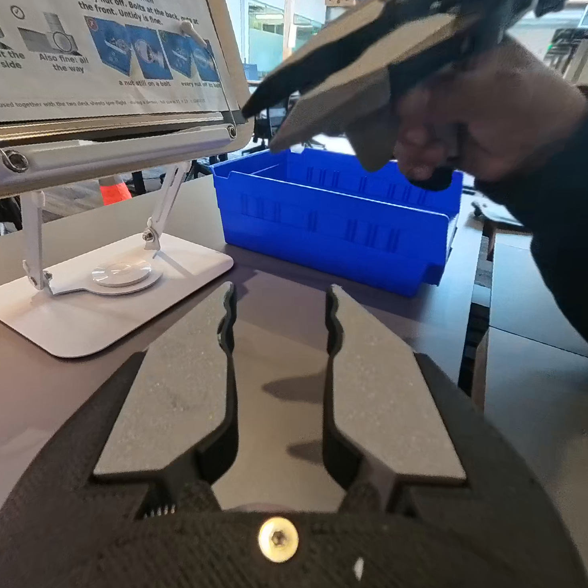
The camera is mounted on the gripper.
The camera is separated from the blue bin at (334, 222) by thirty-seven centimetres.
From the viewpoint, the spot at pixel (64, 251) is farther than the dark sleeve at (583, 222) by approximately seventeen centimetres.
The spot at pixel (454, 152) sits twenty-three centimetres from the camera.
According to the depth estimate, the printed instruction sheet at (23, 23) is twenty centimetres from the camera.
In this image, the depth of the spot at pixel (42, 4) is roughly twenty-one centimetres.
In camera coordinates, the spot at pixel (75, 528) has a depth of five centimetres.
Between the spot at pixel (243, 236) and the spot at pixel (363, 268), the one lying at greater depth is the spot at pixel (243, 236).
